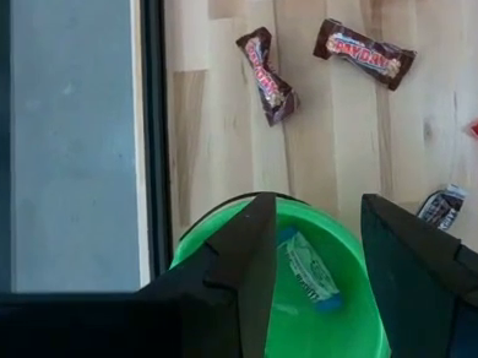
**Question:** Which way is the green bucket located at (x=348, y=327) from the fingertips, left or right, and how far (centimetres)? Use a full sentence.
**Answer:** For the fingers to line up with the green bucket located at (x=348, y=327), the hand should shift 4.7 cm to the right.

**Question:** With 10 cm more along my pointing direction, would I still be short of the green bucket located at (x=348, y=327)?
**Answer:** yes

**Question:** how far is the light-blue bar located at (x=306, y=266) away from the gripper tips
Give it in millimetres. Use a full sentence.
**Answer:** The distance separating the light-blue bar located at (x=306, y=266) from the fingertips is 297 mm.

